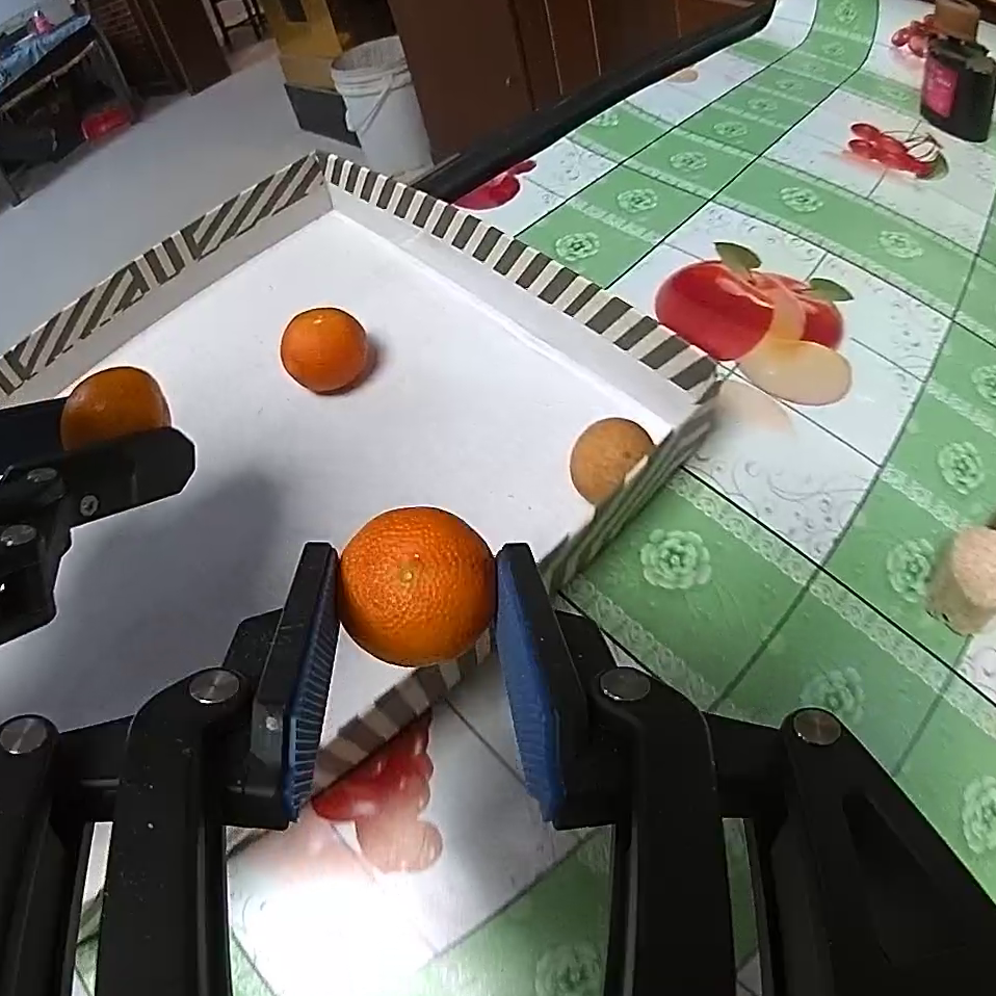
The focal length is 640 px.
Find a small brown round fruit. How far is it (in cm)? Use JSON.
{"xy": [609, 449], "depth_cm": 18.1}
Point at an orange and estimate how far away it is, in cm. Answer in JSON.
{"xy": [419, 580], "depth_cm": 10.9}
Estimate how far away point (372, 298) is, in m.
0.278
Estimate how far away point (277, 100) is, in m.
2.740
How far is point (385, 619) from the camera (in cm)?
10.9
